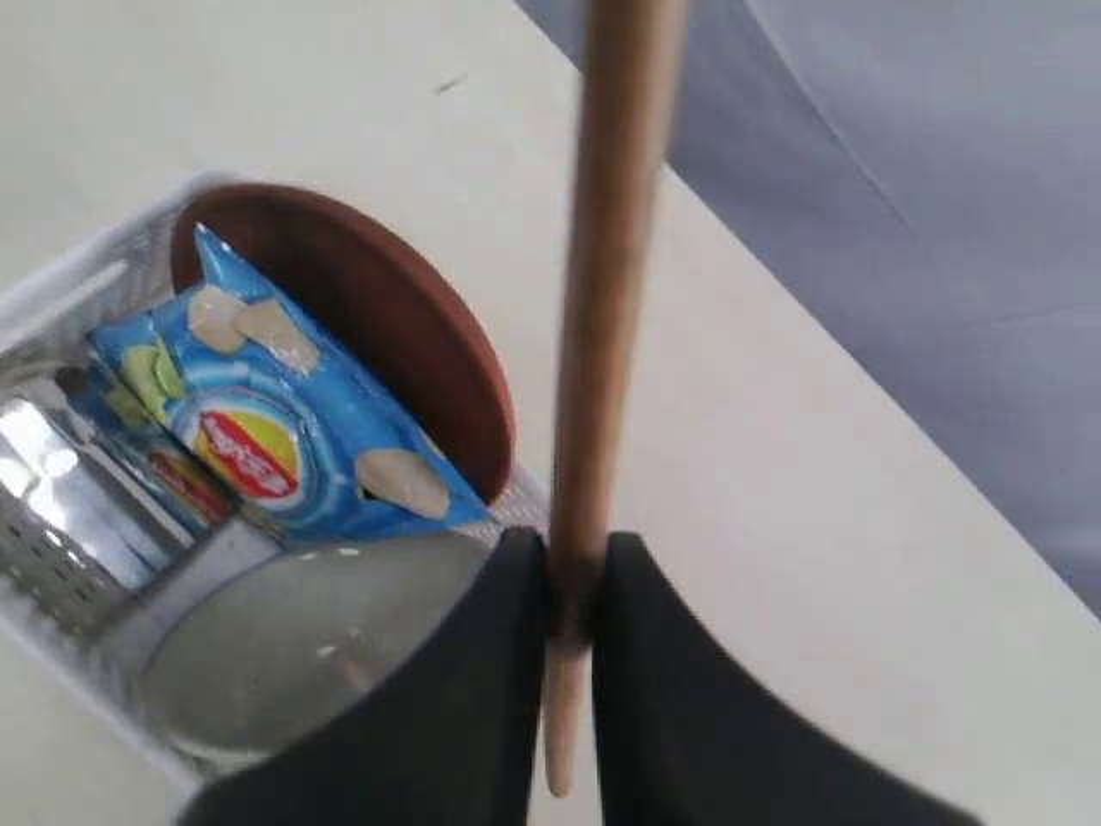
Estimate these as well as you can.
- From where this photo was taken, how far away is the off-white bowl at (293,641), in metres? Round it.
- 0.32 metres
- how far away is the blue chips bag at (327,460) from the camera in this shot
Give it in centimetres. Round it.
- 29 centimetres
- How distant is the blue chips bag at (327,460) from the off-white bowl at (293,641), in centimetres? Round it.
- 8 centimetres
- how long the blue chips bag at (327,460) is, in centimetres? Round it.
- 11 centimetres
